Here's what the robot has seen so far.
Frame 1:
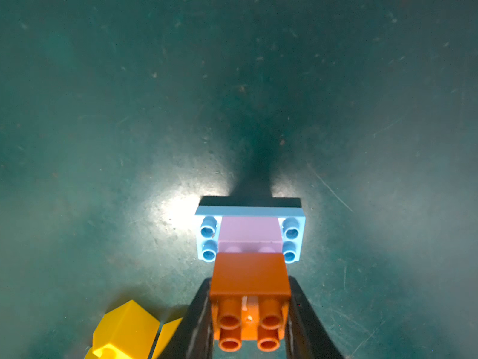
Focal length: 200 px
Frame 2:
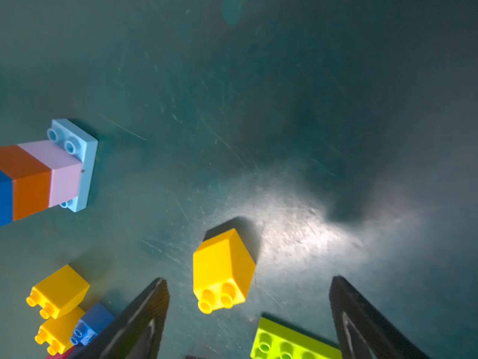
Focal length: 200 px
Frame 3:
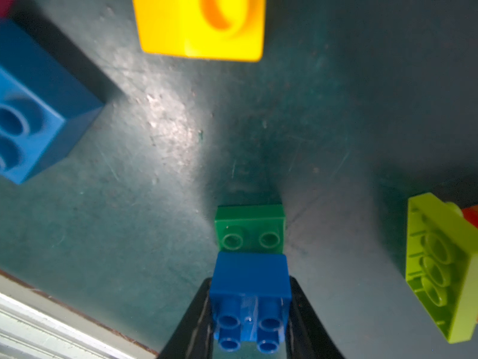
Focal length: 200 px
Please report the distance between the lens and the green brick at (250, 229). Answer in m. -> 0.089 m
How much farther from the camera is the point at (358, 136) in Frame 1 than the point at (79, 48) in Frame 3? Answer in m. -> 0.038 m
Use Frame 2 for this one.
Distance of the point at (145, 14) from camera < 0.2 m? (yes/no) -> Yes
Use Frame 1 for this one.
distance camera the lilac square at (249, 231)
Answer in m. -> 0.101 m
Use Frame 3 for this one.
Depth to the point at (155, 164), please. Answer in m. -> 0.086 m
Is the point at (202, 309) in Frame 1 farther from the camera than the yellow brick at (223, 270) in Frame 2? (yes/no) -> No
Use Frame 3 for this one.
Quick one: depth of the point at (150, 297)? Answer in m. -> 0.131 m
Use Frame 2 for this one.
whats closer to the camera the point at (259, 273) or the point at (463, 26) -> The point at (463, 26)
